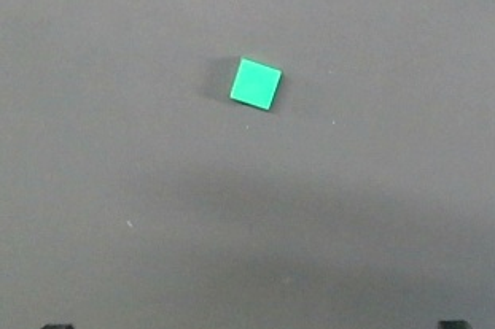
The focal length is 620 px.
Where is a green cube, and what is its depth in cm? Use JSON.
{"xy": [255, 83], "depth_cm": 53.0}
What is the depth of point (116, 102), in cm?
55.3
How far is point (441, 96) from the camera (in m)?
0.587
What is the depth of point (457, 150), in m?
0.599
